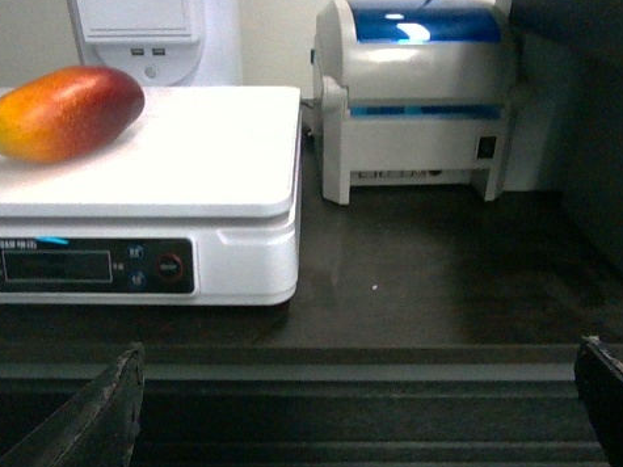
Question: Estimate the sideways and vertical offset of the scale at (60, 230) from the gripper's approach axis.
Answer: 161 millimeters to the left; 84 millimeters down

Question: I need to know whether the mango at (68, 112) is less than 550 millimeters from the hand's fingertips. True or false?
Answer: true

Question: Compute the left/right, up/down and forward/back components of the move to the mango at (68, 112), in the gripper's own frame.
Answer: 168 millimeters to the left; 29 millimeters down; 265 millimeters forward

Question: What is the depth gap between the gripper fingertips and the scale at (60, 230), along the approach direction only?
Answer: 205 millimeters

